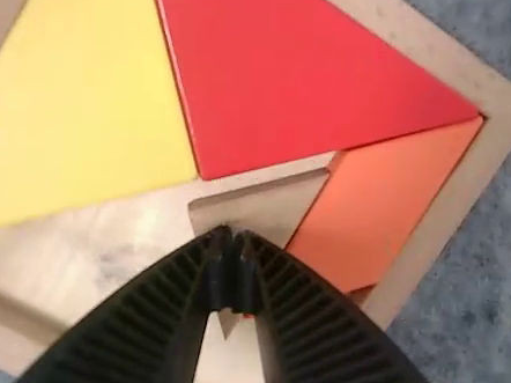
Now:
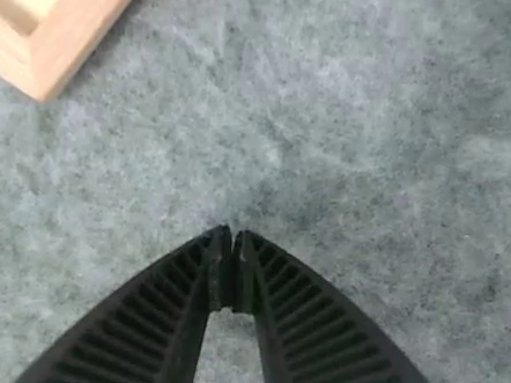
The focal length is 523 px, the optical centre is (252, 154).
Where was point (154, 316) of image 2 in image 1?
on the gripper
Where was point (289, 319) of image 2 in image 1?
on the gripper
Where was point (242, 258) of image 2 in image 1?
on the gripper
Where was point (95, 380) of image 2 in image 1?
on the gripper
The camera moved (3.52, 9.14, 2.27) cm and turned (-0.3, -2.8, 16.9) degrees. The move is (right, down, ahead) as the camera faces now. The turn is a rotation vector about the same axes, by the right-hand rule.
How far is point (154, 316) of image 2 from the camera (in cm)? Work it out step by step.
In image 1: it moves with the camera, so can't triangulate
Estimated depth ≈ 9.8 cm
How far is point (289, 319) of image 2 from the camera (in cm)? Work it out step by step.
In image 1: it moves with the camera, so can't triangulate
Estimated depth ≈ 9.6 cm
